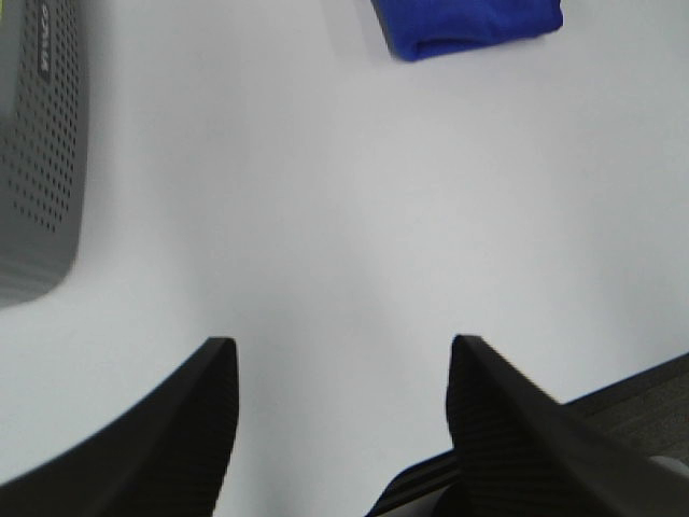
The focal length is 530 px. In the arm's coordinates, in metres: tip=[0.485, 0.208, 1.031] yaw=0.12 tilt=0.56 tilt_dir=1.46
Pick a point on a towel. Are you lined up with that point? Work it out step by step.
Towel: at (422, 29)
Spot straight below the gripper: (278, 345)
Offset right in the picture: about 0.111 m
Offset up in the picture: about 0.264 m
Picture right, in the arm's axes = (cos(yaw), sin(yaw)) = (cos(0.12), sin(0.12)) = (0.993, 0.120)
Picture up, in the arm's axes = (-sin(yaw), cos(yaw)) = (-0.120, 0.993)
Move = offset right * picture right + offset up * picture up = 0.111 * (0.993, 0.120) + 0.264 * (-0.120, 0.993) = (0.079, 0.275) m
Goal = tip + move = (0.485, 0.208) + (0.079, 0.275) = (0.564, 0.483) m
Length of the move = sqrt(0.079^2 + 0.275^2) = 0.286 m
Lined up (within 0.02 m)? 0.286 >= 0.02, so no
